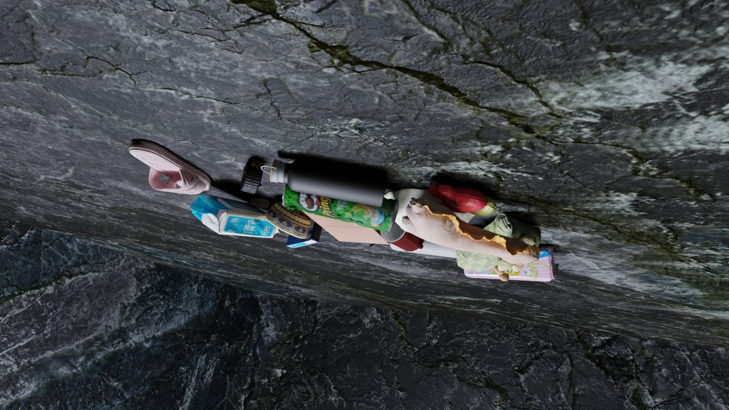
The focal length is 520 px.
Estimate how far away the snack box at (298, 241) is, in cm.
134.7
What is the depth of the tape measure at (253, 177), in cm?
102.3
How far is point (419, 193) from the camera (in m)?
1.052
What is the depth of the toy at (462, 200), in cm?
96.2
